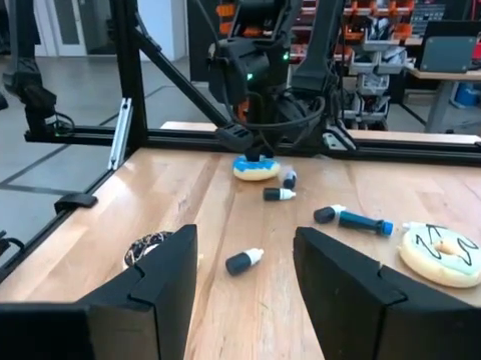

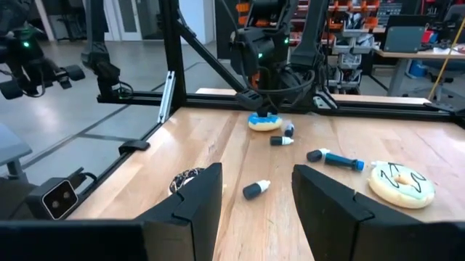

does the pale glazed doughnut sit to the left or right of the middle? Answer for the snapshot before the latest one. right
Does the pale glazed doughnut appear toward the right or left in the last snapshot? right
